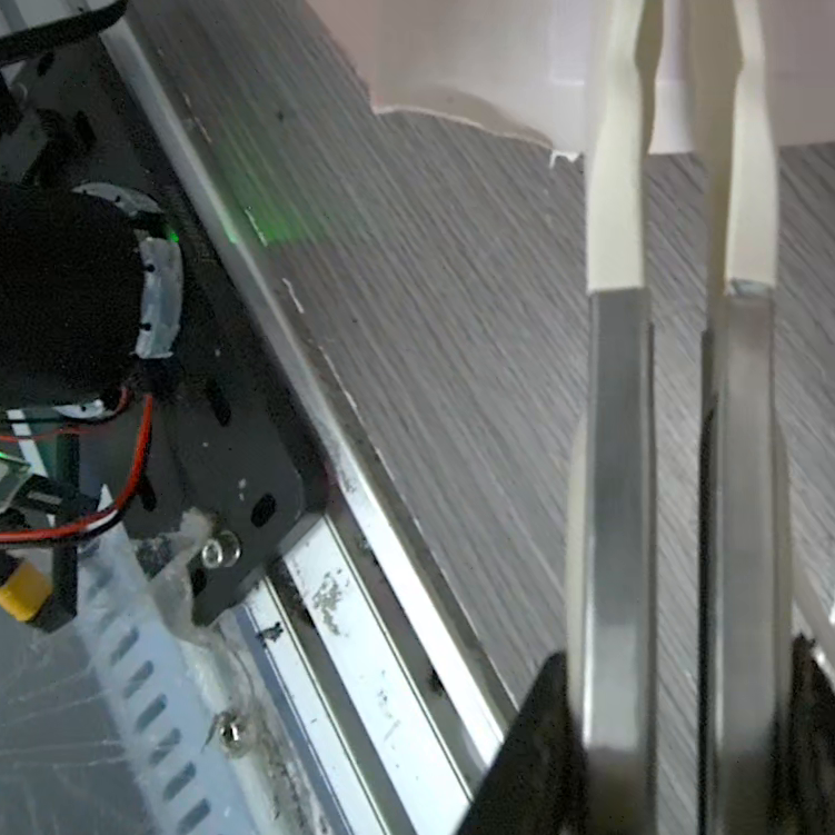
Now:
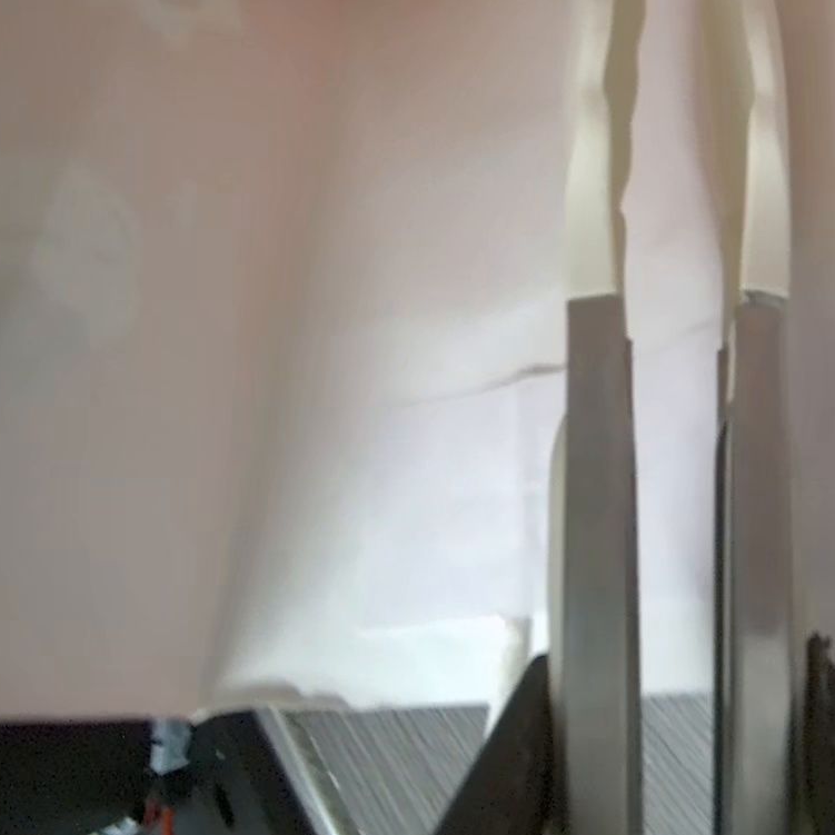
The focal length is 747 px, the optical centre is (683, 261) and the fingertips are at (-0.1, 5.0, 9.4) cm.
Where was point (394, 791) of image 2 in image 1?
[404, 379]
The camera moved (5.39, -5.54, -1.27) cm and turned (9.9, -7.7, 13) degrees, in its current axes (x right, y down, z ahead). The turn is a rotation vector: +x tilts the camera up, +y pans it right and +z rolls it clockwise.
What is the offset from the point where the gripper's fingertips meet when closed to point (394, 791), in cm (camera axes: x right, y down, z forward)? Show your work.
In image 1: (404, 379)
Lens distortion: small, but non-square pixels can throw off triangulation
Depth by eye: about 22.0 cm
Right of the camera: about -8.5 cm
Down from the camera: about 14.6 cm
From the fingertips = (right, down, depth) - fingertips = (-8.5, 14.6, 22.0) - (-0.1, 5.0, 9.4) = (-8.4, 9.6, 12.6) cm
Between the fingers? no
